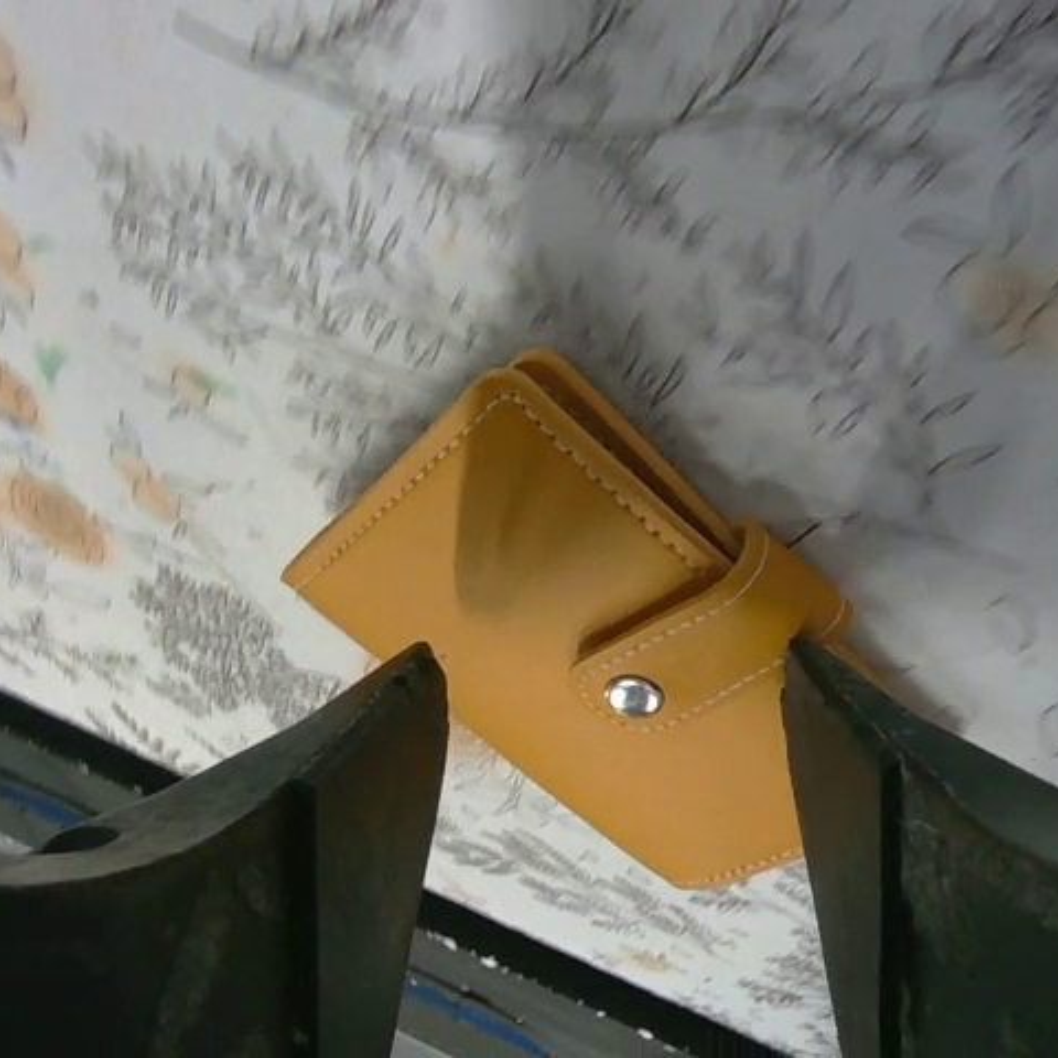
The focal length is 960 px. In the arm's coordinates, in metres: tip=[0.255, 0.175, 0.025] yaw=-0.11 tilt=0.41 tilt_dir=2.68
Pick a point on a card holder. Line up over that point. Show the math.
Card holder: at (530, 552)
Going straight down, the gripper lands at: (623, 640)
Error right in the picture ~ -0.017 m
Error up in the picture ~ 0.011 m
Picture right, in the arm's axes = (cos(yaw), sin(yaw)) = (cos(-0.11), sin(-0.11)) = (0.994, -0.110)
Picture up, in the arm's axes = (-sin(yaw), cos(yaw)) = (0.110, 0.994)
Move = error right * picture right + error up * picture up = -0.017 * (0.994, -0.110) + 0.011 * (0.110, 0.994) = (-0.016, 0.013) m
New position = tip + move = (0.255, 0.175) + (-0.016, 0.013) = (0.239, 0.188) m
Distance to move = sqrt((-0.016)**2 + 0.013**2) = 0.021 m
Already lined up (within 0.02 m)? 0.021 >= 0.02, so no
